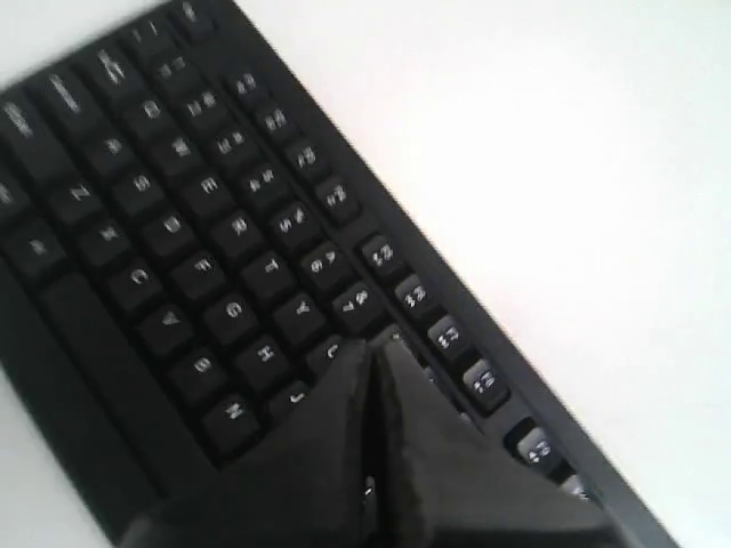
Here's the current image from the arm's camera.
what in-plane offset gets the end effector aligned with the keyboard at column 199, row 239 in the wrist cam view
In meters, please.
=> left 0.060 metres / up 0.007 metres
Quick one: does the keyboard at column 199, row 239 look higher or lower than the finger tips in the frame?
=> higher
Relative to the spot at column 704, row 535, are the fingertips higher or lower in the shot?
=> higher
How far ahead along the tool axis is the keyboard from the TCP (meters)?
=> 0.090 metres
